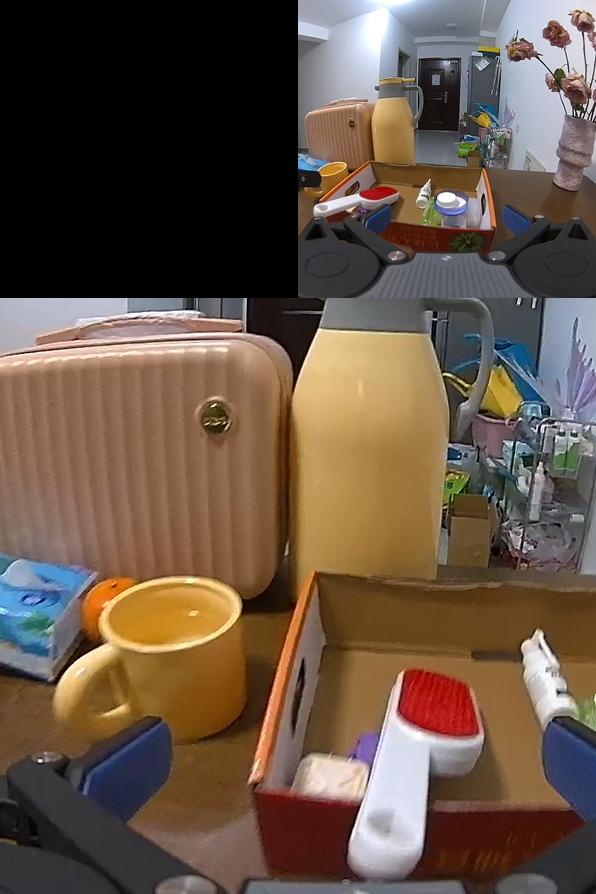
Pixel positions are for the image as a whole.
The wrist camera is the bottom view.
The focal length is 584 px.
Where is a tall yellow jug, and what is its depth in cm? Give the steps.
Location: (369, 472)
Edges: (292, 419), (449, 439)
Size in pixels = sqrt((449 - 292)^2 + (439 - 419)^2) = 158 px
Physical size: about 13.4 cm
Depth = focal length * physical size / size in pixels = 584 * 13.4 / 158 = 49.5 cm
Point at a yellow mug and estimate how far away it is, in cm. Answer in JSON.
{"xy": [174, 659], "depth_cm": 33.8}
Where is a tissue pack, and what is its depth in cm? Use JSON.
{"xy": [3, 609], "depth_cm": 38.6}
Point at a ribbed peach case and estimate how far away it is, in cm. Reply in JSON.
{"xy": [120, 472], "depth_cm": 45.6}
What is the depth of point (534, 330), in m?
2.740
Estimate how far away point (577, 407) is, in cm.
221.0
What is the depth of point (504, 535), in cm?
233.3
